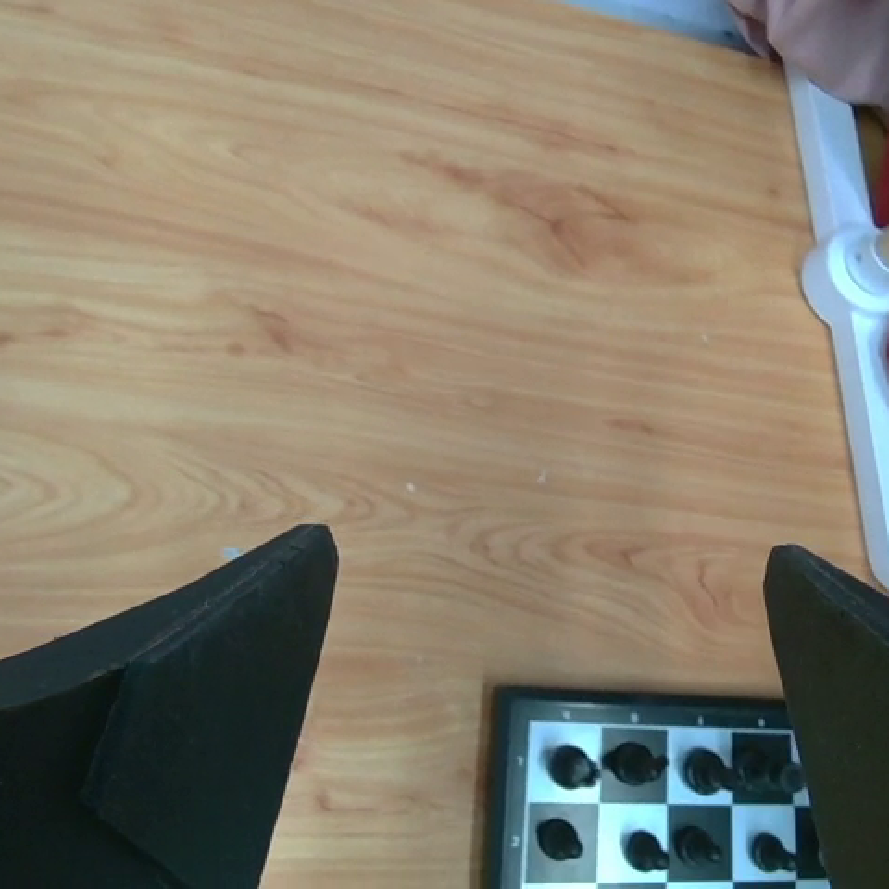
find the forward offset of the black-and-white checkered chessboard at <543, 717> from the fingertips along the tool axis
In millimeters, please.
around 53 millimeters

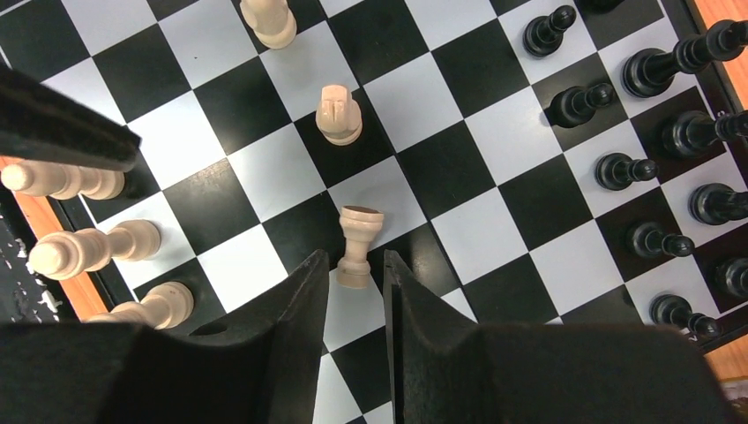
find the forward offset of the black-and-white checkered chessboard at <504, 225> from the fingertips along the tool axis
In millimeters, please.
around 18 millimeters

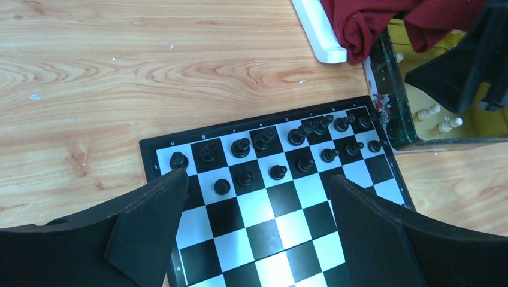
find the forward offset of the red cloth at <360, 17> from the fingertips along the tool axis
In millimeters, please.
around 228 millimeters

